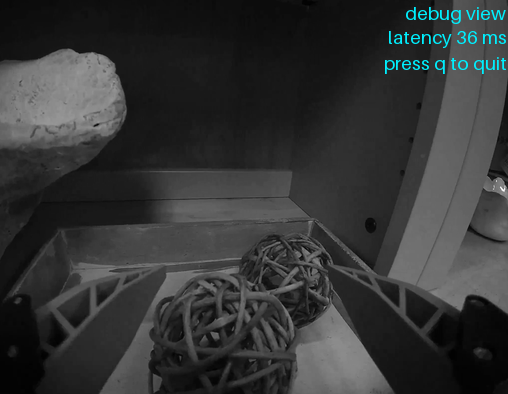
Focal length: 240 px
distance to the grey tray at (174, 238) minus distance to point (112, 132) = 8.5 centimeters
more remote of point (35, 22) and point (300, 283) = Point (35, 22)
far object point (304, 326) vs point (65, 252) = Point (65, 252)
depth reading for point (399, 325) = 6.5 centimeters
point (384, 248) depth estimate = 21.4 centimeters
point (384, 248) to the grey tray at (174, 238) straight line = 20.1 centimeters
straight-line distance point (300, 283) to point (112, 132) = 16.1 centimeters
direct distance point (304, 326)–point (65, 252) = 22.5 centimeters
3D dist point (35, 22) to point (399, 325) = 52.2 centimeters
